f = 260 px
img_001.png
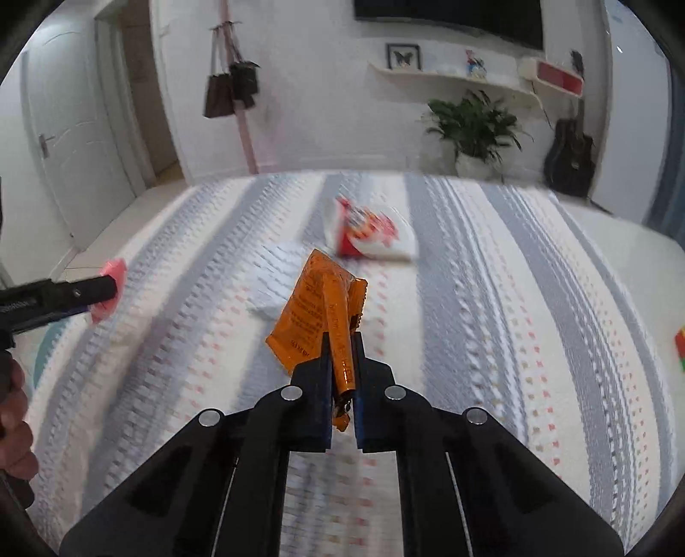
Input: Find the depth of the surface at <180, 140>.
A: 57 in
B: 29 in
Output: A
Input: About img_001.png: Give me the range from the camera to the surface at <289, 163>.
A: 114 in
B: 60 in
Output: B
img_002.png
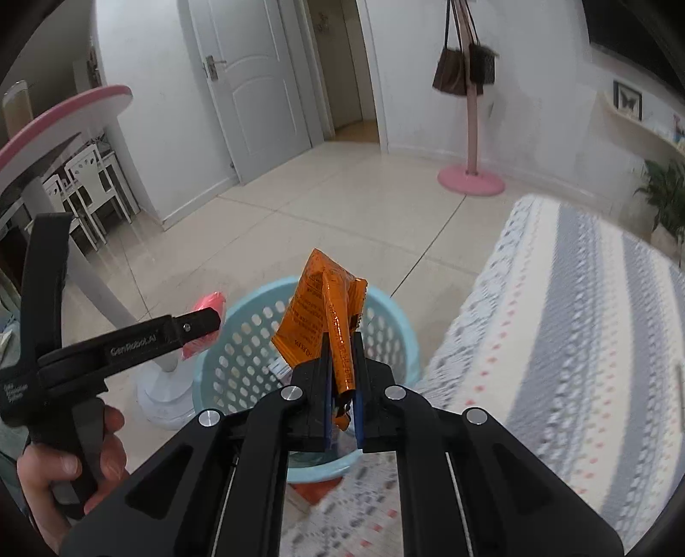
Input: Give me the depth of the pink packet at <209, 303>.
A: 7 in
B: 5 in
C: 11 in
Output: A
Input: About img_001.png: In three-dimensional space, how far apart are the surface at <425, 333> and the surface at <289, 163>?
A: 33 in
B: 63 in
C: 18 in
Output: B
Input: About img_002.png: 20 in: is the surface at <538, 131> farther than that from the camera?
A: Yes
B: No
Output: A
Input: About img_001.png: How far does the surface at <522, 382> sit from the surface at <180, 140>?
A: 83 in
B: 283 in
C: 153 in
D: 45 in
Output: A
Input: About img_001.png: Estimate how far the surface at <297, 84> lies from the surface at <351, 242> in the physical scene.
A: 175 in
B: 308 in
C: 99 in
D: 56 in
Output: D
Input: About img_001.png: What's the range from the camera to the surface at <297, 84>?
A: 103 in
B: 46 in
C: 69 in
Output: B
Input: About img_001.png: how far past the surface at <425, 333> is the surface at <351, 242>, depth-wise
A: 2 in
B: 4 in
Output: A
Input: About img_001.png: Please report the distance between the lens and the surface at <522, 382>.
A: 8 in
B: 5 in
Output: B
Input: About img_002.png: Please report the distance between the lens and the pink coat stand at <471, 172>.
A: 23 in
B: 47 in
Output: B
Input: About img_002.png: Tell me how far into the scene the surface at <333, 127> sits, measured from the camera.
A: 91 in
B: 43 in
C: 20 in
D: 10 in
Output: A
